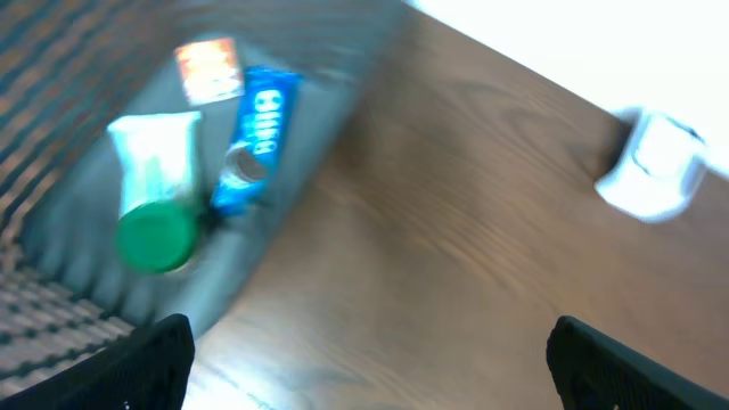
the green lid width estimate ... 7.0 centimeters
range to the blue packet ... 46.3 centimeters
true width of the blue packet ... 6.1 centimeters
